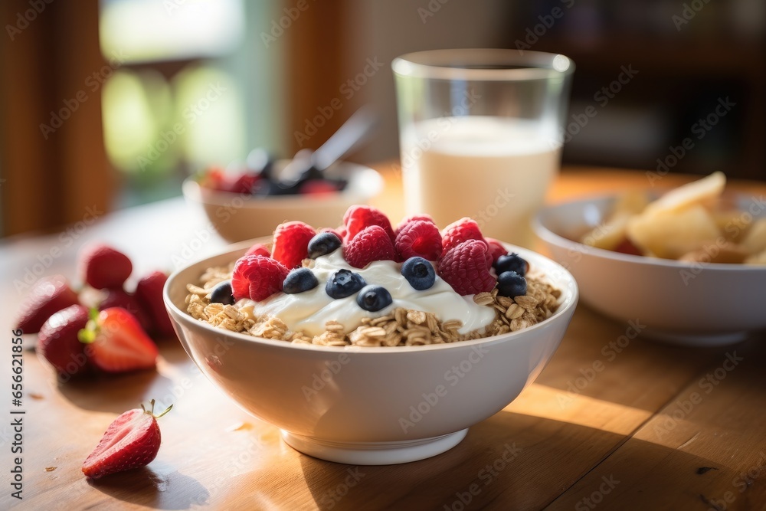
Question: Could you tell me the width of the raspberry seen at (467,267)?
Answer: roughly 2.0 centimeters

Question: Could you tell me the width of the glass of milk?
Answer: roughly 8.7 centimeters

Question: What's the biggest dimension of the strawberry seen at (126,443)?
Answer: roughly 3.9 centimeters

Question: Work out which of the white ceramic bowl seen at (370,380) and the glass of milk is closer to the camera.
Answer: the white ceramic bowl

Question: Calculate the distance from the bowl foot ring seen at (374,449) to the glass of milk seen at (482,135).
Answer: roughly 26.3 centimeters

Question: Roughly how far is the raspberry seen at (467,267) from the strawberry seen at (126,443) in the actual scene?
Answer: roughly 13.6 centimeters

